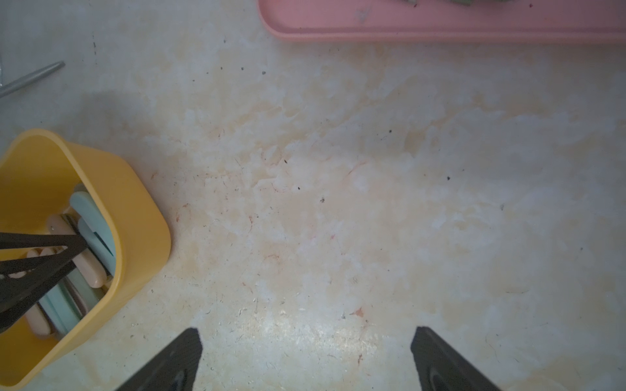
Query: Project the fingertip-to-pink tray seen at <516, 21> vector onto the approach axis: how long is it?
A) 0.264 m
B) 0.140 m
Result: B
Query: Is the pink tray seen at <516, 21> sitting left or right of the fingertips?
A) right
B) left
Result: A
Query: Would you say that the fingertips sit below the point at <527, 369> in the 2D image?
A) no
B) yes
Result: A
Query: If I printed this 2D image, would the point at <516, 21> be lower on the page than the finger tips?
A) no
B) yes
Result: A
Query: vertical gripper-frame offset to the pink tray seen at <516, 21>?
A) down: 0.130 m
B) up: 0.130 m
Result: B
